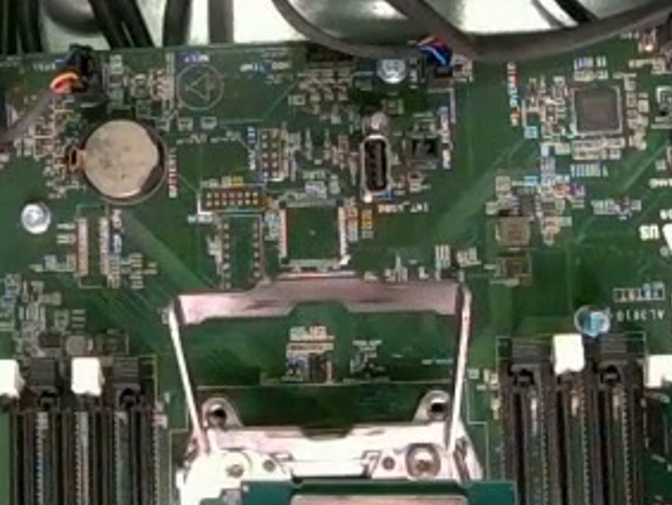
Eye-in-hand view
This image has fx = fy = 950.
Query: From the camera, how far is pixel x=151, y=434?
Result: 23.8 centimetres.
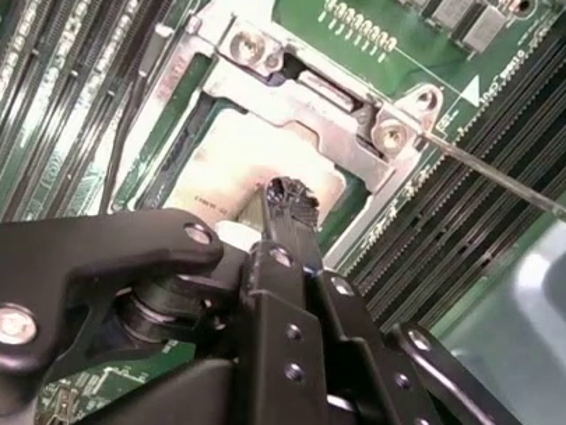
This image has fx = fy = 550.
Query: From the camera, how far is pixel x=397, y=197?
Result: 17.1 centimetres.
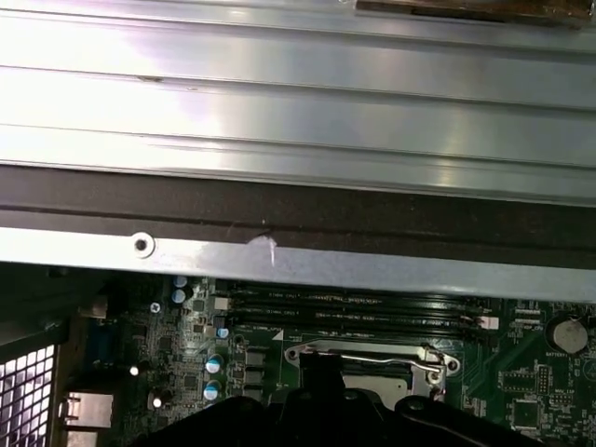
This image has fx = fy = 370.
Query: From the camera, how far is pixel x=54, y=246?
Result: 7.0 centimetres.
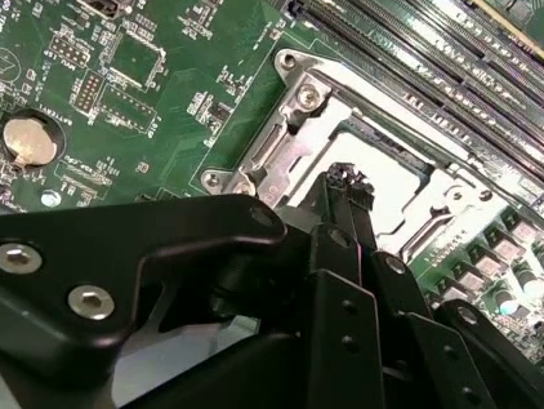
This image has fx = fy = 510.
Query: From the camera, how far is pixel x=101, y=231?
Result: 8.7 centimetres.
